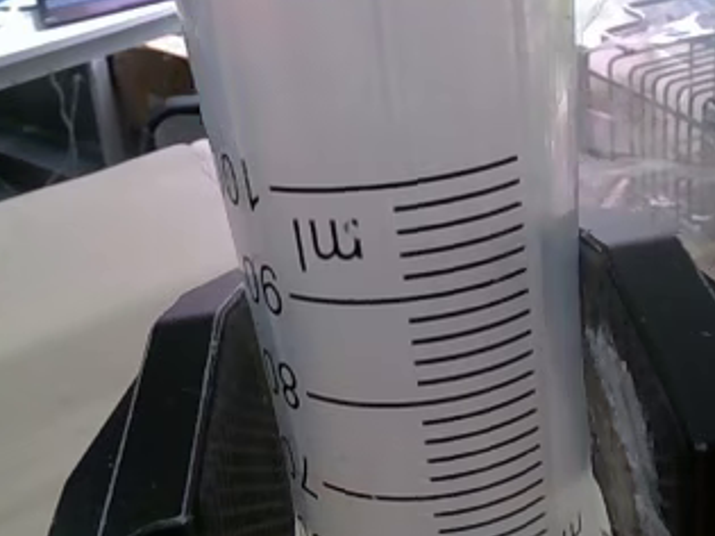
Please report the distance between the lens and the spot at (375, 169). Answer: 0.071 m
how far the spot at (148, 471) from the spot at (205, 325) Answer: 0.019 m
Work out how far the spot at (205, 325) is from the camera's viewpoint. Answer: 0.083 m
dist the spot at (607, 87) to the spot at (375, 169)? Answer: 0.383 m
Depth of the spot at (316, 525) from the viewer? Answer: 0.089 m
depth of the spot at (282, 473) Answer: 0.090 m
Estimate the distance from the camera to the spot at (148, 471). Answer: 0.066 m
